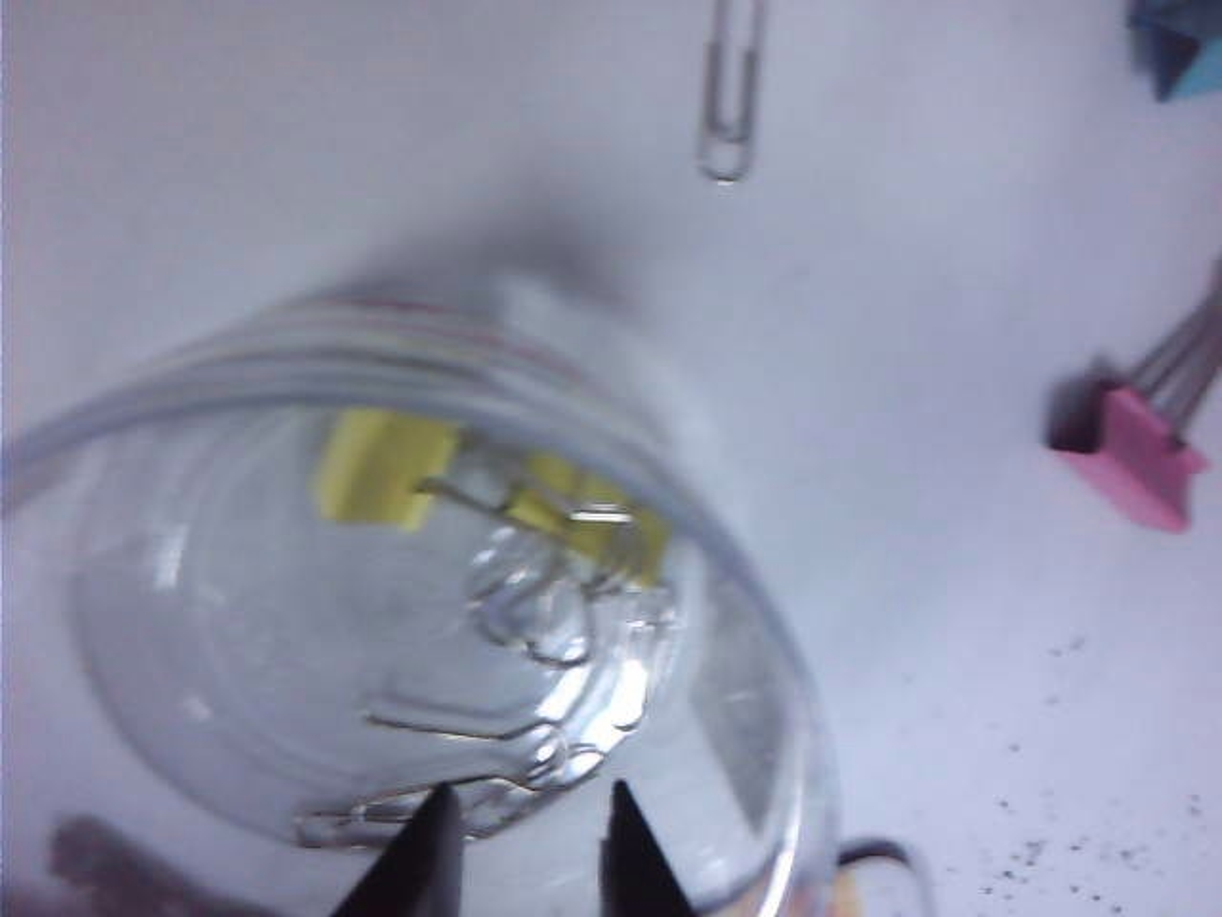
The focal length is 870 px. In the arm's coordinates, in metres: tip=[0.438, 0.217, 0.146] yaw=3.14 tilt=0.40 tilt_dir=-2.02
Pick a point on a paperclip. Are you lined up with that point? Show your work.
Paperclip: pixel (728, 86)
Where the gripper would land: (517, 613)
Offset right in the picture ≈ 0.032 m
Offset up in the picture ≈ 0.085 m
Picture right, in the arm's axes = (cos(yaw), sin(yaw)) = (cos(3.14), sin(3.14)) = (-1.000, 0.002)
Picture up, in the arm's axes = (-sin(yaw), cos(yaw)) = (-0.002, -1.000)
Move = offset right * picture right + offset up * picture up = 0.032 * (-1.000, 0.002) + 0.085 * (-0.002, -1.000) = (-0.032, -0.085) m
Goal = tip + move = (0.438, 0.217) + (-0.032, -0.085) = (0.406, 0.132) m
Length of the move = sqrt((-0.032)^2 + (-0.085)^2) = 0.091 m
Lined up (within 0.02 m)? 0.091 >= 0.02, so no
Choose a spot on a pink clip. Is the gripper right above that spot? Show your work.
Pink clip: pixel (1133, 461)
Where the gripper would land: (517, 613)
Offset right in the picture ≈ 0.104 m
Offset up in the picture ≈ 0.027 m
Picture right, in the arm's axes = (cos(yaw), sin(yaw)) = (cos(3.14), sin(3.14)) = (-1.000, 0.002)
Picture up, in the arm's axes = (-sin(yaw), cos(yaw)) = (-0.002, -1.000)
Move = offset right * picture right + offset up * picture up = 0.104 * (-1.000, 0.002) + 0.027 * (-0.002, -1.000) = (-0.104, -0.027) m
Goal = tip + move = (0.438, 0.217) + (-0.104, -0.027) = (0.334, 0.190) m
Length of the move = sqrt((-0.104)^2 + (-0.027)^2) = 0.107 m
Lined up (within 0.02 m)? 0.107 >= 0.02, so no
